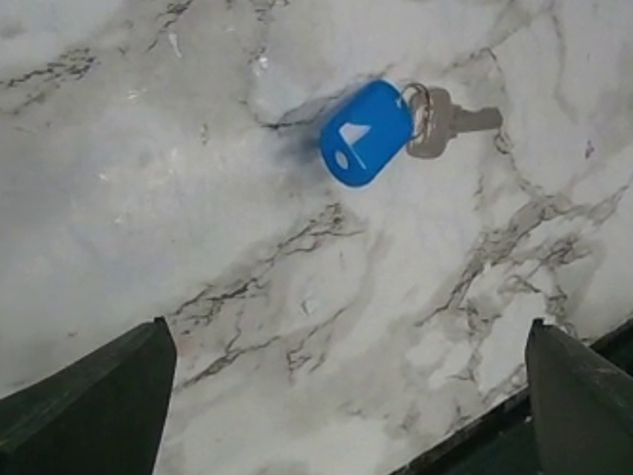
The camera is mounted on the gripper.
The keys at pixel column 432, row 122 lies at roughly 26.2 centimeters from the camera.
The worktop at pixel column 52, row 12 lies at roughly 17.5 centimeters from the camera.
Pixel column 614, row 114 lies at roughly 34.7 centimeters from the camera.
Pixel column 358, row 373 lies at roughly 27.0 centimeters from the camera.
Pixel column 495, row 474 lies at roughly 35.2 centimeters from the camera.
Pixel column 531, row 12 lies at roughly 28.8 centimeters from the camera.
